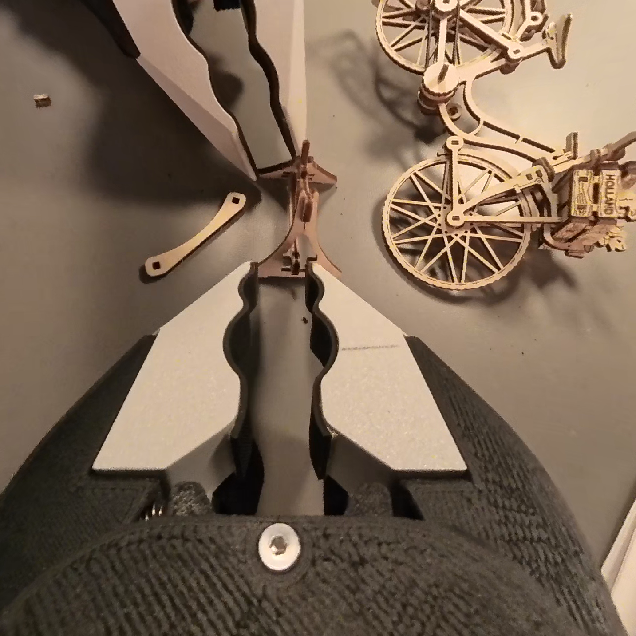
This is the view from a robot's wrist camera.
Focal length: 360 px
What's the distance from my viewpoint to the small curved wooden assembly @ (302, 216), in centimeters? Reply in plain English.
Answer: The range from the camera to the small curved wooden assembly @ (302, 216) is 14.4 centimeters.
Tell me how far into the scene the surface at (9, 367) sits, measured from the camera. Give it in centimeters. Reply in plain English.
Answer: The surface at (9, 367) sits 12.5 centimeters from the camera.
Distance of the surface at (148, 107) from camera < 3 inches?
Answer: no
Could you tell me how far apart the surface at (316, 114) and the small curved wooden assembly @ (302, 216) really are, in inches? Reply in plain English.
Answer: The surface at (316, 114) and the small curved wooden assembly @ (302, 216) are 3.2 inches apart.
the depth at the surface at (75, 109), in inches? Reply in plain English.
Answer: The surface at (75, 109) appears at a camera distance of 6.3 inches.
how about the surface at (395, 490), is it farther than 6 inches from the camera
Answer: no
